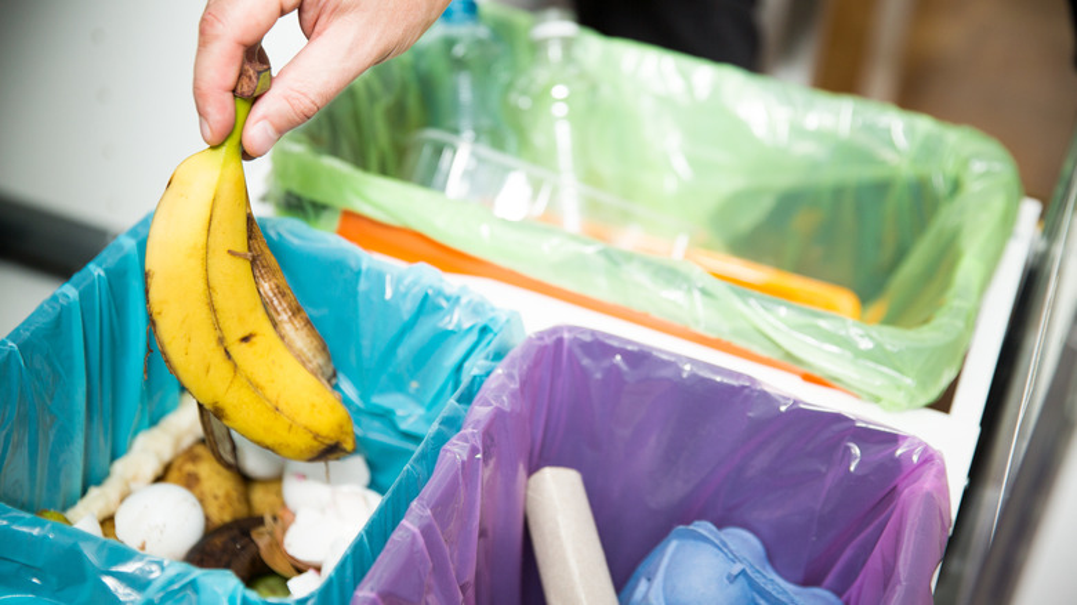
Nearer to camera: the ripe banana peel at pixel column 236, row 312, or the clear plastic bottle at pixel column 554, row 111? ripe banana peel
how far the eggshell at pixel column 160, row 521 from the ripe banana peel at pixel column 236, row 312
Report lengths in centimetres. 11.4
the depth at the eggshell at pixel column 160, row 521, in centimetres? 63.8
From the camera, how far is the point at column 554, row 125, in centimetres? 100.0
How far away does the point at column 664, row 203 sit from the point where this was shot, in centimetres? 99.6
